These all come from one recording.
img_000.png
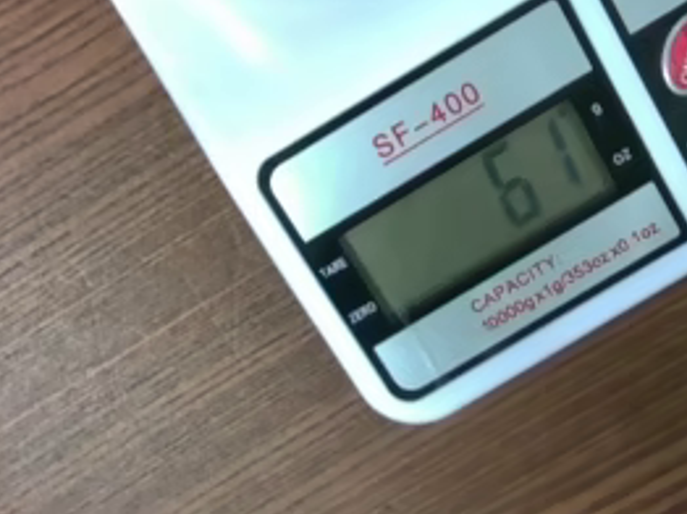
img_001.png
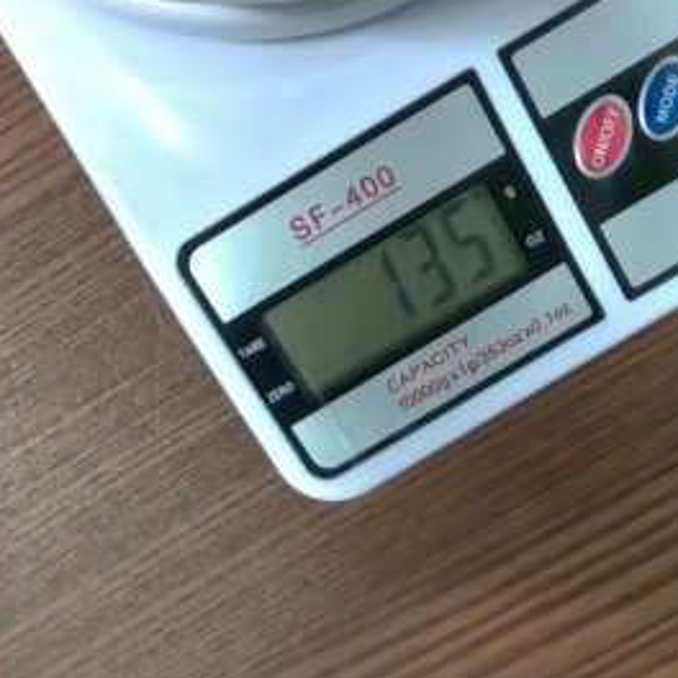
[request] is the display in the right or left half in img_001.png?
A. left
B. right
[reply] B. right
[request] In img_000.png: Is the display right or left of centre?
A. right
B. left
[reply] A. right
